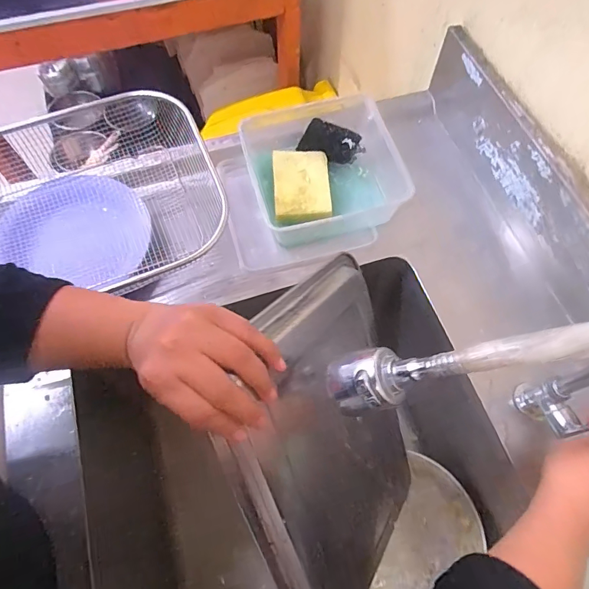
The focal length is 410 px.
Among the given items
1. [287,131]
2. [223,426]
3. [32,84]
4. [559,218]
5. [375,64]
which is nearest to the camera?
[223,426]

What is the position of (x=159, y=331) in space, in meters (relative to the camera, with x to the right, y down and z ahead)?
(-0.094, 0.026, 0.285)

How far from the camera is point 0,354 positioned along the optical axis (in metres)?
0.32

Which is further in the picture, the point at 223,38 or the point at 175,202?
the point at 223,38

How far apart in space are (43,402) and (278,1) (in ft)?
2.94

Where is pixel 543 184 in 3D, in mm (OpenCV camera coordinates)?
(309, -136, 510)

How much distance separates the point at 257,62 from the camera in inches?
43.42

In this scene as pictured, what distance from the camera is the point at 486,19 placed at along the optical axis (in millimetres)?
568

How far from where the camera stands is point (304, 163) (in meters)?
0.57

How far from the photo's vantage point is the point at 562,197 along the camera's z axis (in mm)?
481

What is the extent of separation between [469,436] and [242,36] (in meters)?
1.27

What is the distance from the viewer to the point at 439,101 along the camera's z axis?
0.66m

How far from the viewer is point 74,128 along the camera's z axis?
548mm

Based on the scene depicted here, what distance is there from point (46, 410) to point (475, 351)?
1.525ft

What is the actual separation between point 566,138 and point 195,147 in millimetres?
476

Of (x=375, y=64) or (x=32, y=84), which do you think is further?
(x=32, y=84)

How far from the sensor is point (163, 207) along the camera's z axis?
587 millimetres

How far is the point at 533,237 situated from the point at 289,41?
80.3 cm

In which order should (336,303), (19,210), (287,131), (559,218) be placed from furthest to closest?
(287,131) > (19,210) > (559,218) > (336,303)

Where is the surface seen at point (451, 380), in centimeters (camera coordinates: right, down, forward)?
(23.1, 12.6, 60.6)

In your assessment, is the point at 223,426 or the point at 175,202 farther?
the point at 175,202

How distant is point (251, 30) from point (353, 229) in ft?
3.22

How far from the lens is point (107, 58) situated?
1.42m
